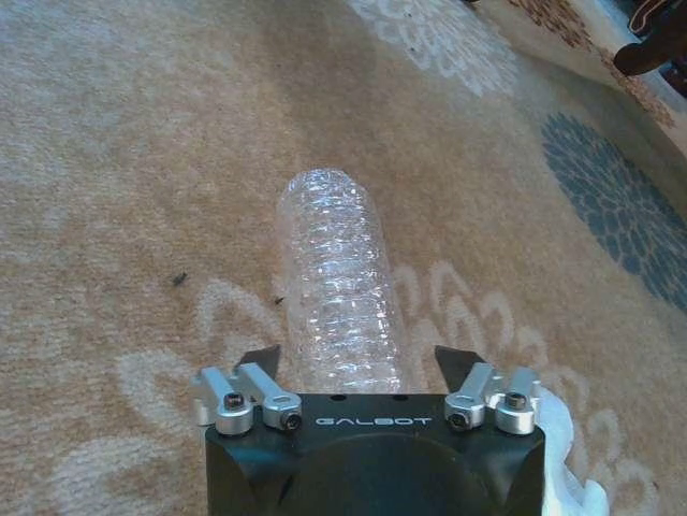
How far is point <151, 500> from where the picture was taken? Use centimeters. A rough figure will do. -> About 18 centimeters
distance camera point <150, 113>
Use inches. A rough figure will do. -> About 11 inches
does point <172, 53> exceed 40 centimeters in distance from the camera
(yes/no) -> No
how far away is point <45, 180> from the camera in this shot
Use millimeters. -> About 226 millimeters
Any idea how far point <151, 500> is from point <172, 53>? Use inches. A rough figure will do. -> About 12 inches
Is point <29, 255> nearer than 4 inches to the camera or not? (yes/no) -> No
